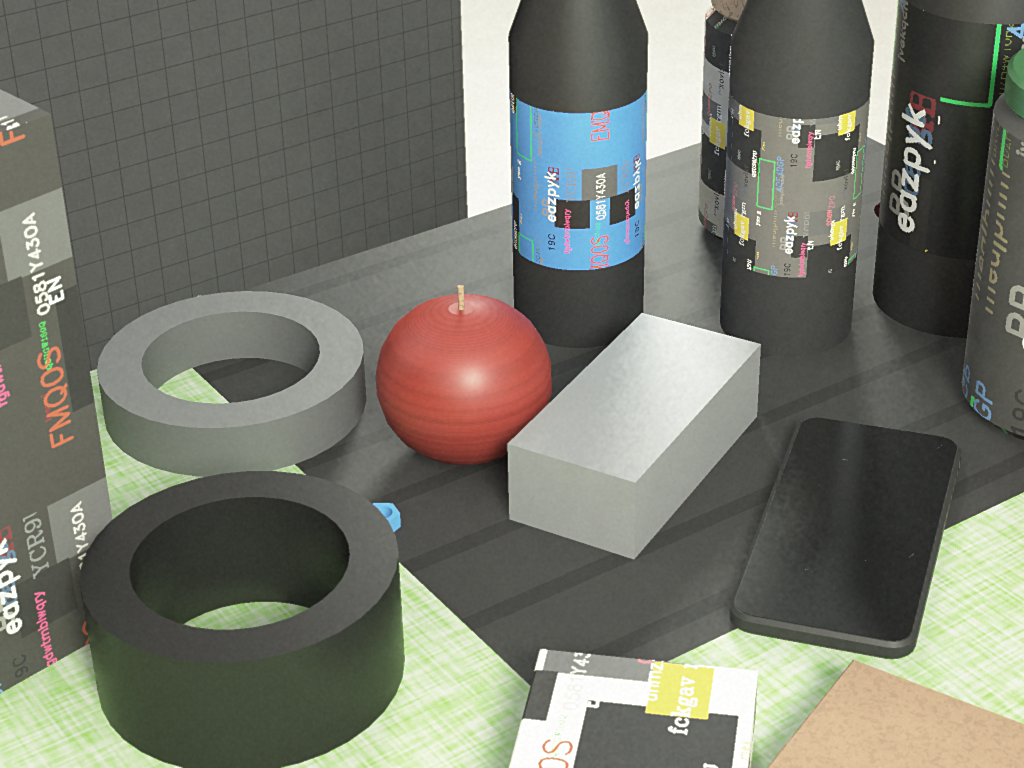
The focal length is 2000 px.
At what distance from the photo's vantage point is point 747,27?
2.737 feet

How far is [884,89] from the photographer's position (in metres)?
3.424

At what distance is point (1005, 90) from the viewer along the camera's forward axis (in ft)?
2.578

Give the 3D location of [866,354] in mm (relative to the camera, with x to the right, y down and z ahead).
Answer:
(158, -13, 895)

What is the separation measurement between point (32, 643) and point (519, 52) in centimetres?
31.8

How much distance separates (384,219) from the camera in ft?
4.668

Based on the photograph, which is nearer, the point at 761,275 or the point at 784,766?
the point at 784,766

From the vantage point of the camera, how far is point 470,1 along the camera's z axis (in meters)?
3.809

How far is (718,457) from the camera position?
0.824 meters

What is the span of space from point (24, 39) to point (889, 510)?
662mm

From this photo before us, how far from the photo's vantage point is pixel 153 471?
0.827 meters

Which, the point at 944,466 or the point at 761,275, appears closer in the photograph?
the point at 944,466

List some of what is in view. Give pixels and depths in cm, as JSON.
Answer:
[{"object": "phone", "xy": [849, 539], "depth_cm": 76.4}]

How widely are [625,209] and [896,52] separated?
0.444 ft

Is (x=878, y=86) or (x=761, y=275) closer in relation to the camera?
(x=761, y=275)

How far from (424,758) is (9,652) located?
6.03 inches

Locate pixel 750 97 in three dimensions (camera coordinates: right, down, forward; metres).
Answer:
(0.100, -0.120, 0.841)

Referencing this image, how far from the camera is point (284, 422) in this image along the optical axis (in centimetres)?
81.6
